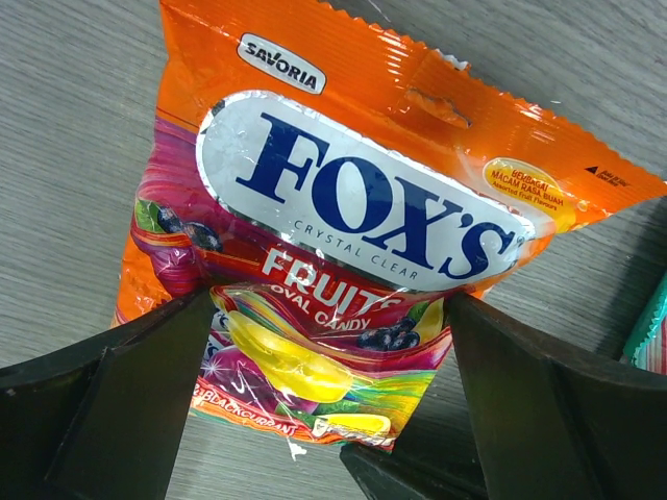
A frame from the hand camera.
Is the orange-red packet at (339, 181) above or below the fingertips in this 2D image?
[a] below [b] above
[b]
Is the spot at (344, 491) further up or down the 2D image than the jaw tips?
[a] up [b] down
[b]
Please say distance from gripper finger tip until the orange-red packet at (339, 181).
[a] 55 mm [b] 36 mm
[a]
